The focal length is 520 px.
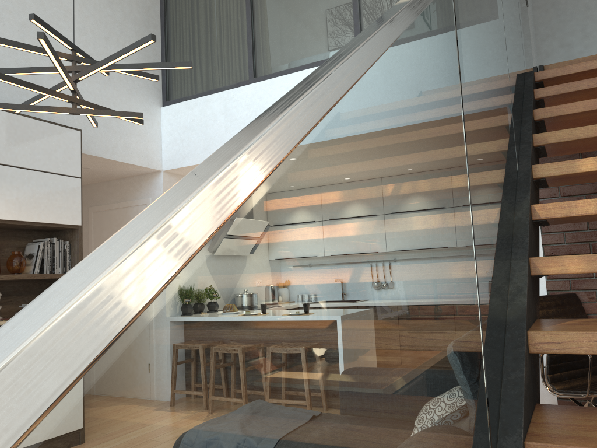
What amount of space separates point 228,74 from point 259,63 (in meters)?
0.38

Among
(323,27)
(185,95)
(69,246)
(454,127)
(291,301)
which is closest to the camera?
(291,301)

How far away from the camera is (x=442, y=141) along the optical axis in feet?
2.58

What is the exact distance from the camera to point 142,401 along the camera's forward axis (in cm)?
21

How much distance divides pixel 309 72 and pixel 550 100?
8.31 ft

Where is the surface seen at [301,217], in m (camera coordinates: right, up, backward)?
(0.00, 0.00, -0.36)

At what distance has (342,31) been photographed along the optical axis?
15.4 feet

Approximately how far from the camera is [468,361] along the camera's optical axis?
80 centimetres

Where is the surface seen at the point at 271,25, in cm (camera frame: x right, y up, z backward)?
(-26, 193, -505)

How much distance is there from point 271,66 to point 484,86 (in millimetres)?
3989

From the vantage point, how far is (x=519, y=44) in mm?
2693

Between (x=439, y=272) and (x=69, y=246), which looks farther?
(x=69, y=246)

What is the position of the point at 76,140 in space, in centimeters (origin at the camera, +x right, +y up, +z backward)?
(-180, 68, -419)

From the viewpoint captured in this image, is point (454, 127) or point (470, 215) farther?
point (470, 215)

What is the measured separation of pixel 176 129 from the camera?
5.49 m

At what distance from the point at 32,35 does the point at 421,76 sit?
14.9ft

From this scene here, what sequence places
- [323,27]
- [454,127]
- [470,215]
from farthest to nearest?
[323,27]
[470,215]
[454,127]

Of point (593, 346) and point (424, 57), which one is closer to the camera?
point (424, 57)

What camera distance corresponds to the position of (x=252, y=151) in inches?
11.6

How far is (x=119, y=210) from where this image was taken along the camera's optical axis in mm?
5811

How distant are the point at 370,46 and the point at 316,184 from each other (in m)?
0.19

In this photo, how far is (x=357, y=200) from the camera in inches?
17.8

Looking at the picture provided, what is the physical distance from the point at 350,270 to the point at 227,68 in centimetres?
517
